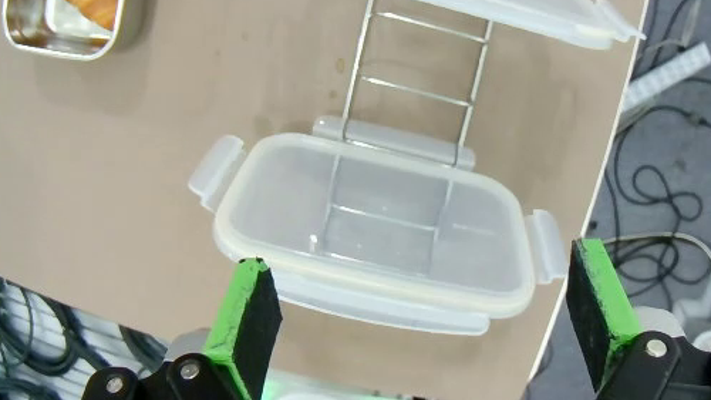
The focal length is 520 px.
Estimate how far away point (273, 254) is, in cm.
25.1
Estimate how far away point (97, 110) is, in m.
0.379
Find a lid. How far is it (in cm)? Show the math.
Location: (337, 215)
Opposite edges: (226, 192), (530, 260)
Apparent size = √((530 − 226)² + (260 − 192)²) = 312 px
True size ≈ 18.5 cm
Distance = focal length × true size / apparent size = 520 × 18.5 / 312 = 30.8 cm
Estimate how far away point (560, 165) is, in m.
0.409
